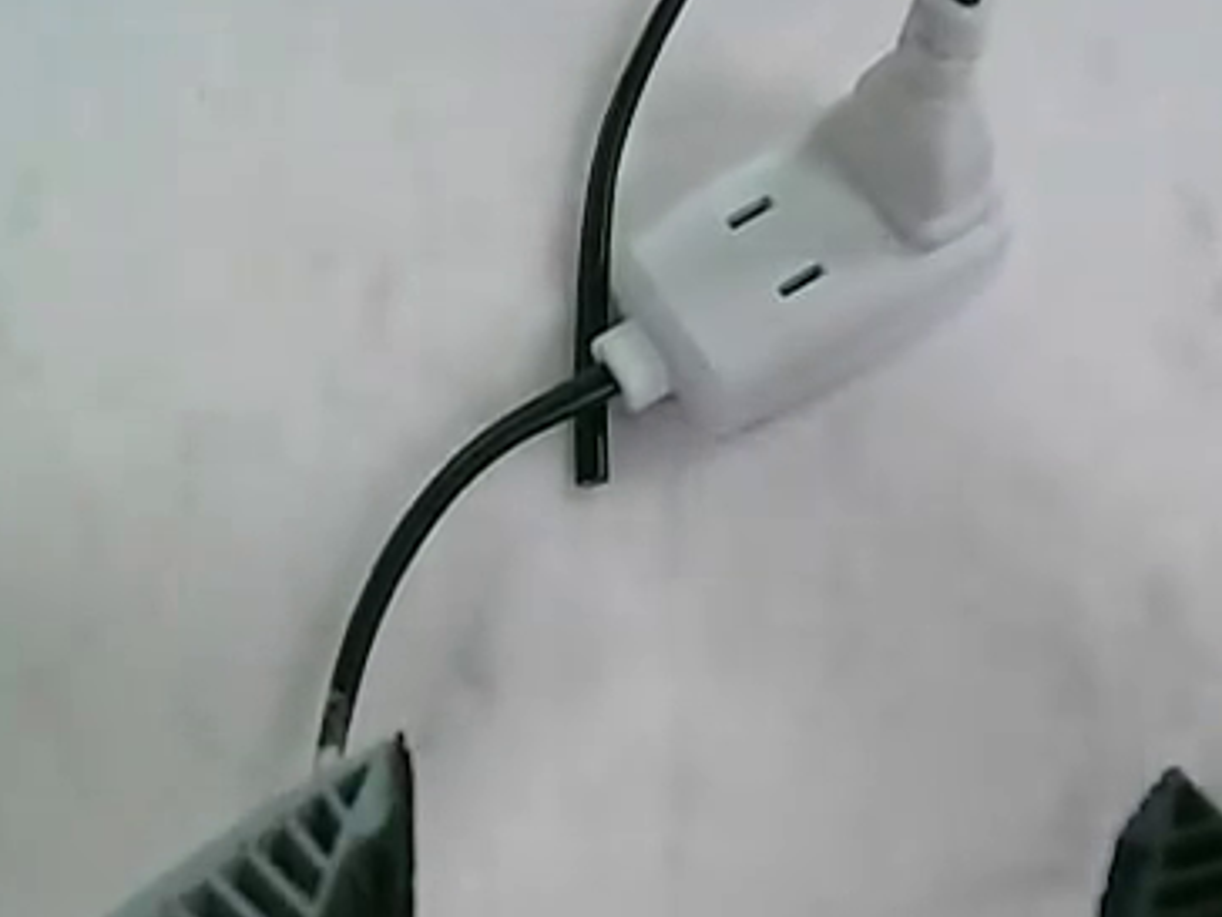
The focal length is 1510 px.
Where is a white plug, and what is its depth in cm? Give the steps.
Position in the image: (847, 240)
Edge pixels: (637, 409), (980, 108)
Size in pixels = sqrt((980 - 637)^2 + (409 - 108)^2) = 456 px
True size: about 5.6 cm
Depth = focal length * true size / size in pixels = 1510 * 5.6 / 456 = 18.5 cm
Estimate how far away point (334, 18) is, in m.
0.232
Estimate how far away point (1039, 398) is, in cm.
20.8
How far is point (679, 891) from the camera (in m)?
0.193
